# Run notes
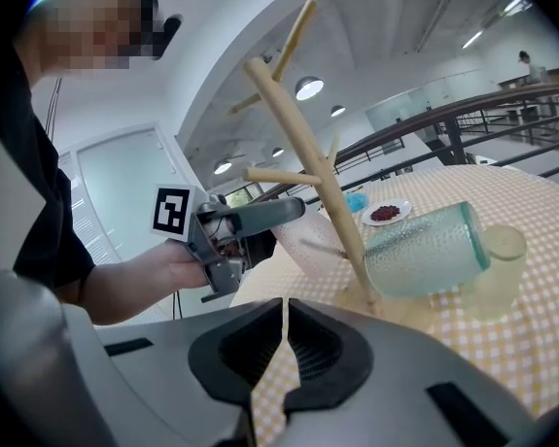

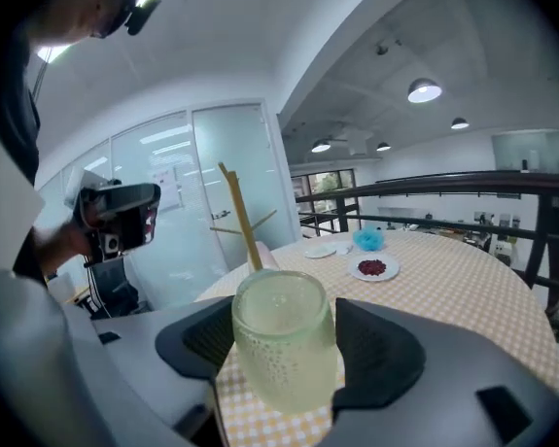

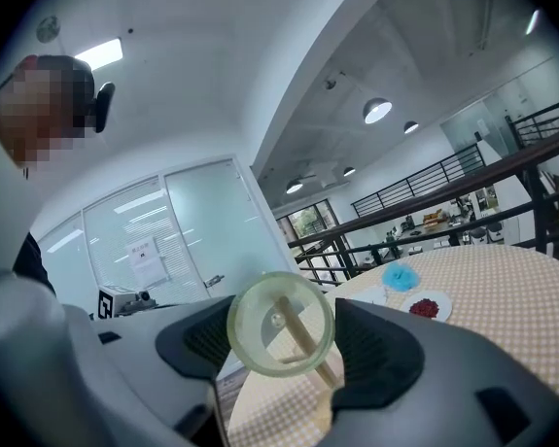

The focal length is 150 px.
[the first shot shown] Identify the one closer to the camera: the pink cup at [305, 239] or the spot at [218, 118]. Comparing the pink cup at [305, 239] and the spot at [218, 118], the smaller distance from the camera belongs to the pink cup at [305, 239].
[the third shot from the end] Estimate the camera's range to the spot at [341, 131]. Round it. Looking through the camera, the spot at [341, 131] is about 16 ft away.
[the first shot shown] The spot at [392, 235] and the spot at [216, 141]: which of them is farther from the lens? Of the two, the spot at [392, 235] and the spot at [216, 141], the farther is the spot at [216, 141].
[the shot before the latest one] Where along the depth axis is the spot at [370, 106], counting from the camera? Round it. The camera sees the spot at [370, 106] at a depth of 11 ft.
